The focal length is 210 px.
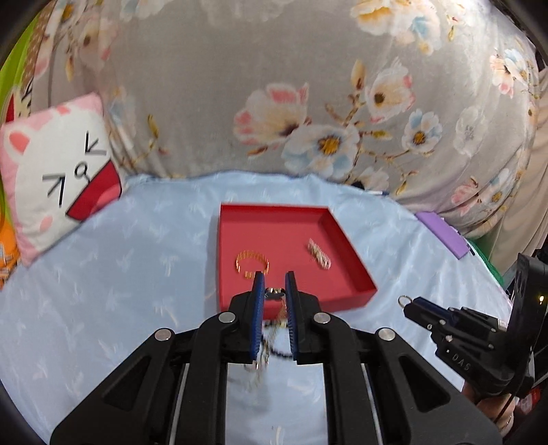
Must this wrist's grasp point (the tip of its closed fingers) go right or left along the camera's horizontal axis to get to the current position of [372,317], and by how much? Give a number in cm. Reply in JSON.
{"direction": "right", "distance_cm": 16.7}

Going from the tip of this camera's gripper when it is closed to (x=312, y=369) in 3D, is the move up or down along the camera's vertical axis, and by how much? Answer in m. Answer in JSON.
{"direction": "down", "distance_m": 0.159}

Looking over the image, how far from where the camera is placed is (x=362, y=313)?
0.311 m

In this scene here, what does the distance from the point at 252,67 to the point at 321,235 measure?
41.4cm

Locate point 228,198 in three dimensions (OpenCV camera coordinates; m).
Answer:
(-0.111, -0.059, 0.499)

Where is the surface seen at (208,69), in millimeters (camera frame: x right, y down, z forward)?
(-149, -343, 365)

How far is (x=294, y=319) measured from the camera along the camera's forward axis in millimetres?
79

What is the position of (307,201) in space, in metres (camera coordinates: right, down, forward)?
(0.085, -0.053, 0.533)

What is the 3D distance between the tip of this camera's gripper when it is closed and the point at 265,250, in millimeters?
272

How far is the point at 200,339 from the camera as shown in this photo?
6.2cm

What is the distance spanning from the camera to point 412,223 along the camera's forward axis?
592 millimetres

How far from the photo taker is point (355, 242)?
1.514ft

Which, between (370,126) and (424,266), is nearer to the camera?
(424,266)

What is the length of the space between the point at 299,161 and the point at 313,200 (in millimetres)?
130

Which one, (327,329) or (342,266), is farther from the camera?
(342,266)

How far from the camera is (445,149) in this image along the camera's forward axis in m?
0.523

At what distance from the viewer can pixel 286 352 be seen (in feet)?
0.800

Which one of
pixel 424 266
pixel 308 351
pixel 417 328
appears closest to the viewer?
pixel 308 351

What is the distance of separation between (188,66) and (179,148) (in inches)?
8.77

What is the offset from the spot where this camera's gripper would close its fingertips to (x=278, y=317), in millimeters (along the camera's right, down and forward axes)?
(6, 100, 146)

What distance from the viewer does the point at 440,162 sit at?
552mm

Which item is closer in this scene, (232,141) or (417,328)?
(417,328)

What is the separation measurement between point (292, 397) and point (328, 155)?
572mm

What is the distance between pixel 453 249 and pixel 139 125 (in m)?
1.027

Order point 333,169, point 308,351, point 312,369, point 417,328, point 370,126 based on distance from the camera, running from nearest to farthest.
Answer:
1. point 308,351
2. point 312,369
3. point 417,328
4. point 370,126
5. point 333,169

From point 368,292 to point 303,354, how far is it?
0.270 meters

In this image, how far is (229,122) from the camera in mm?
472
